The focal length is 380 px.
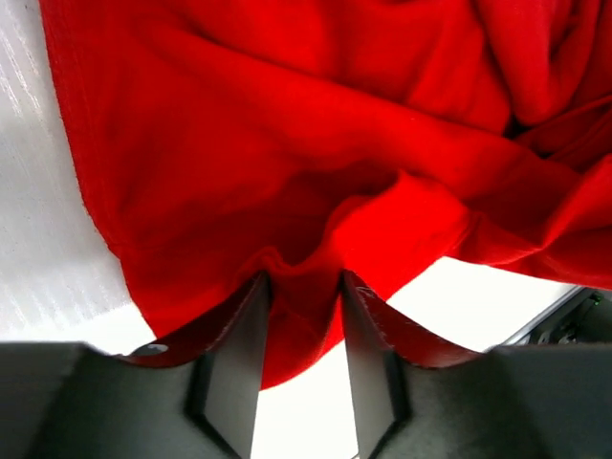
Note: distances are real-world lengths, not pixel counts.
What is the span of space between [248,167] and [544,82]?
0.150 meters

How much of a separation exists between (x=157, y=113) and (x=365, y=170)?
8.5 centimetres

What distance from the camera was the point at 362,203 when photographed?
0.150 meters

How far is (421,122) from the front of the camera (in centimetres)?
15.8

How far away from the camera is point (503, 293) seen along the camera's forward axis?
1.071 ft

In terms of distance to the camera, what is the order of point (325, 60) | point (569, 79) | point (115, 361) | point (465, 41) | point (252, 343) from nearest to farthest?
point (115, 361) → point (252, 343) → point (325, 60) → point (465, 41) → point (569, 79)

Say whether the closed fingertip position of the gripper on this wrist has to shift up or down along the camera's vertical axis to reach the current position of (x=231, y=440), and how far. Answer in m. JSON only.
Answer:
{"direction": "down", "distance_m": 0.028}

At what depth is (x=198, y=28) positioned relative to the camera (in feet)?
0.358

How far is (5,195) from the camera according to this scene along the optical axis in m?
0.109

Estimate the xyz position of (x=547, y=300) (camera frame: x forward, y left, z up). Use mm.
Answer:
(399, -256, -70)

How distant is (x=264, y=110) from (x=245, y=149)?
15 millimetres

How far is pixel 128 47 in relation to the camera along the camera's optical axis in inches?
4.08

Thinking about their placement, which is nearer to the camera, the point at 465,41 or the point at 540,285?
the point at 465,41

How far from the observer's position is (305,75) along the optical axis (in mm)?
129

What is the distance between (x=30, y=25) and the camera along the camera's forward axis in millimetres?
97

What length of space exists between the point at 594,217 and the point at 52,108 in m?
0.242

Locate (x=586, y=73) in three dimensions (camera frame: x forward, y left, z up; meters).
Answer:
(0.192, -0.144, 0.084)

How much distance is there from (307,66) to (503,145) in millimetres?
111

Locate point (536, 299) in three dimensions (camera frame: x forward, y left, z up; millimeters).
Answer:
(380, -233, -66)

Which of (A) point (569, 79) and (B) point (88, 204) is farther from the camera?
(A) point (569, 79)

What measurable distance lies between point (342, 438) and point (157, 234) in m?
0.227

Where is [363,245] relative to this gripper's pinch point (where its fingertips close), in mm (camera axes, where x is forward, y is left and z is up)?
(10, -25, 13)

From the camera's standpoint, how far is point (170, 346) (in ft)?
0.246

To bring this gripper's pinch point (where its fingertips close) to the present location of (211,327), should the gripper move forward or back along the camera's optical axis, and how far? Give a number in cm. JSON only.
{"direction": "back", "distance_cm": 6.1}

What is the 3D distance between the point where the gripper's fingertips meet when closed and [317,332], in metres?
0.022

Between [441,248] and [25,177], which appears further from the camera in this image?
[441,248]

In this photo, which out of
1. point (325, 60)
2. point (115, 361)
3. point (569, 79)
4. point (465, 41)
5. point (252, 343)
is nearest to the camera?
point (115, 361)
